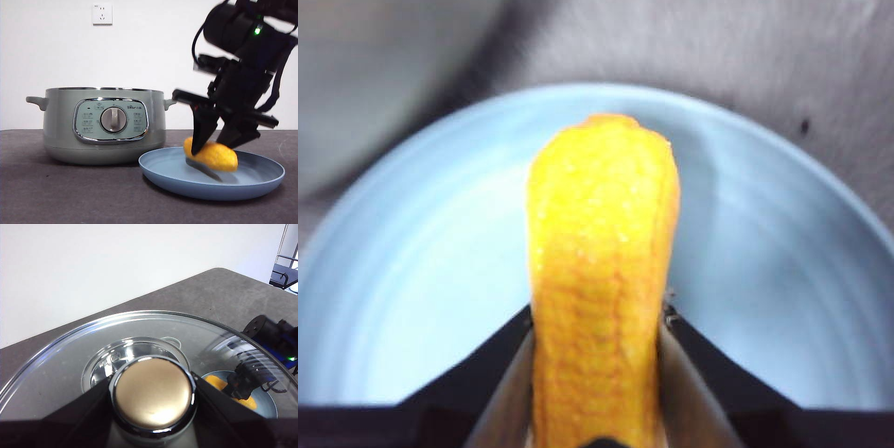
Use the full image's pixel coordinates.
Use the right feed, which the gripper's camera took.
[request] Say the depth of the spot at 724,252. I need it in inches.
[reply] 5.8 in
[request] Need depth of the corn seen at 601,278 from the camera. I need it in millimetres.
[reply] 109 mm
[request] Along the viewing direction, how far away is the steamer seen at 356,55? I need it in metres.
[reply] 0.123 m
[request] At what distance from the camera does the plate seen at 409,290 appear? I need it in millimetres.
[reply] 165 mm
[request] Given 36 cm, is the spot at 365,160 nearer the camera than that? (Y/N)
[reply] Y
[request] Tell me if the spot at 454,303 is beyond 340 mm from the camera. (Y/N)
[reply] N
